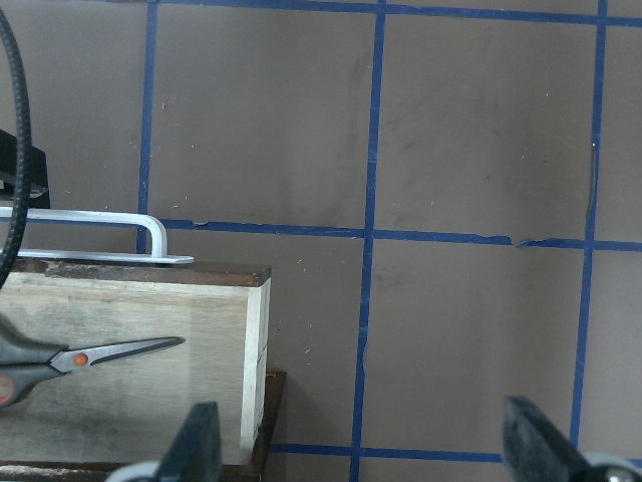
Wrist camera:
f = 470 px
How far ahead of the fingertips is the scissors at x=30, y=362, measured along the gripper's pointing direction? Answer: 17.0 cm
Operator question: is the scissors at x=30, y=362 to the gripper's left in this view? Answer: yes
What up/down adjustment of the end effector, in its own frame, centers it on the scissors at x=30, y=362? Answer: down by 4.7 cm
